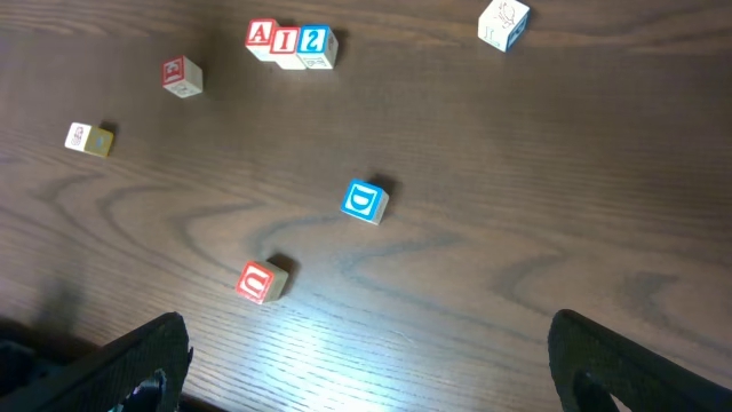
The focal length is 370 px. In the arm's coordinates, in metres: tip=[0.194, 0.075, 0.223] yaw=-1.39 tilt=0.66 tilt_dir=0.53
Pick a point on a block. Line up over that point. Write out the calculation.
Block: at (181, 72)
Spot straight below the gripper: (436, 295)
Offset right in the picture ≈ -0.255 m
Offset up in the picture ≈ 0.227 m
Picture right, in the arm's axes = (cos(yaw), sin(yaw)) = (cos(-1.39), sin(-1.39)) = (0.180, -0.984)
Picture up, in the arm's axes = (-sin(yaw), cos(yaw)) = (0.984, 0.180)
Move = offset right * picture right + offset up * picture up = -0.255 * (0.180, -0.984) + 0.227 * (0.984, 0.180) = (0.177, 0.292) m
New position = tip + move = (0.194, 0.075) + (0.177, 0.292) = (0.371, 0.367) m
Distance to move = sqrt(0.177^2 + 0.292^2) = 0.341 m
Lined up before moving (within 0.02 m)? 0.341 >= 0.02, so no
